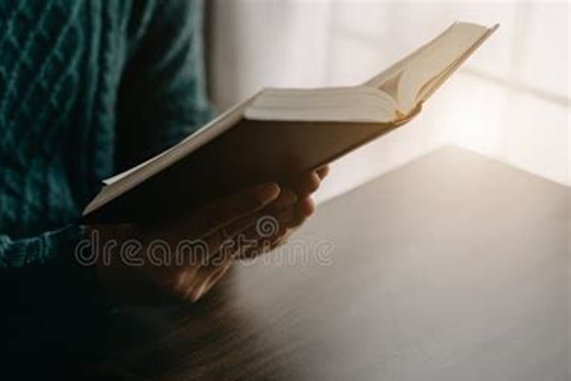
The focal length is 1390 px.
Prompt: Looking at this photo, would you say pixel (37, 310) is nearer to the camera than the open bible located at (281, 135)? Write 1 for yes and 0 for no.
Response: 0

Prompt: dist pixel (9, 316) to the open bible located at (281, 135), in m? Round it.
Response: 0.30

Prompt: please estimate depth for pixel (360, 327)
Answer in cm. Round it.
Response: 93

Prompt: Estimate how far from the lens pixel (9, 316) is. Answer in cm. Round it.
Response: 99

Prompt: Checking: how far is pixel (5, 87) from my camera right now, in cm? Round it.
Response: 109

